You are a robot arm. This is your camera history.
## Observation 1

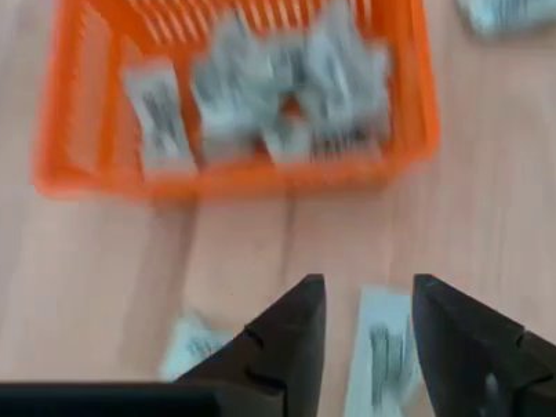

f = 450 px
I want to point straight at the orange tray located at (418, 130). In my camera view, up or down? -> Up
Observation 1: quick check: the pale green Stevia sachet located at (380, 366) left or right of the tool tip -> Right
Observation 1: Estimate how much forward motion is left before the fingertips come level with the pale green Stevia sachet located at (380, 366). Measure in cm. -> 6 cm
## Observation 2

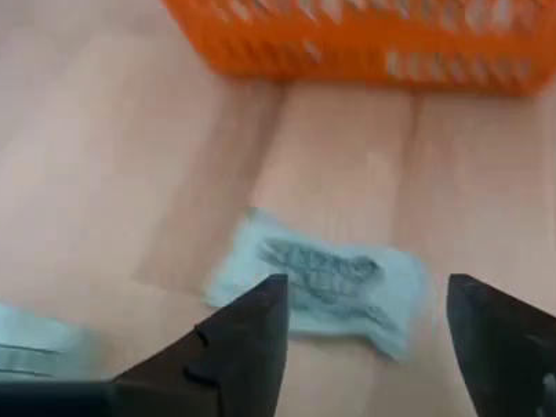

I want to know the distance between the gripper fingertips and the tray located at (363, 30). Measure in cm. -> 8 cm
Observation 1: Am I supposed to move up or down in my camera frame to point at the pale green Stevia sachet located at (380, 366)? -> Down
